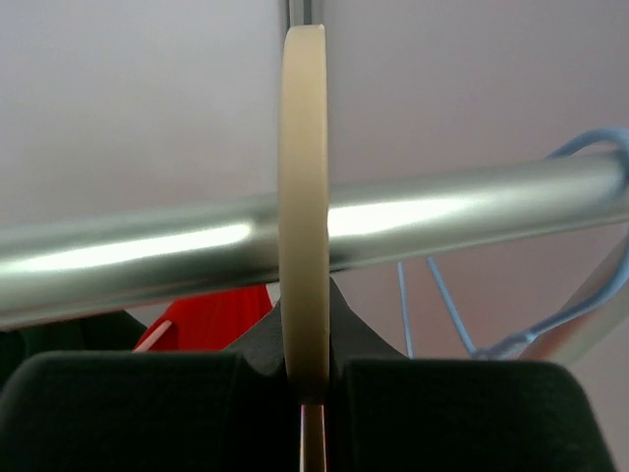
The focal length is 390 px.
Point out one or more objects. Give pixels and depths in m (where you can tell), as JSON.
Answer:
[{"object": "rail", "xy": [147, 251], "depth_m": 0.069}, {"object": "cream hanger hook", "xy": [304, 147]}]

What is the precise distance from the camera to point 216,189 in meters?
0.478

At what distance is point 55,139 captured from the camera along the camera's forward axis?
341 mm

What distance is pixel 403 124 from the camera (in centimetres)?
34.1

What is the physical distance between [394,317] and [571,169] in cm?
42.9

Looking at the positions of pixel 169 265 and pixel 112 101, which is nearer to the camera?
pixel 169 265

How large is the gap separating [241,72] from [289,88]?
371mm

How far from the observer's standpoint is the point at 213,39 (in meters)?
0.362

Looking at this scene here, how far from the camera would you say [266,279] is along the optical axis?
78 millimetres

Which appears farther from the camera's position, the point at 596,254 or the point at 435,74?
the point at 435,74

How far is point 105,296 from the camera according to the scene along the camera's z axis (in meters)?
0.070

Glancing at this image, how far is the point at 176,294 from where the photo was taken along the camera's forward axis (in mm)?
74

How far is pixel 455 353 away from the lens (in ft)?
1.372

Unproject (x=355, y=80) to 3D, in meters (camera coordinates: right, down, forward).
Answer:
(0.036, -0.155, 0.376)

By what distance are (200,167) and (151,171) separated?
0.179 feet

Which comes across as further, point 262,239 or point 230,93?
point 230,93

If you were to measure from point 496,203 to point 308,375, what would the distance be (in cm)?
5.4

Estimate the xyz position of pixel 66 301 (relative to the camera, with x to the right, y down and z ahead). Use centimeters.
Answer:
(-4.5, 1.1, 6.8)
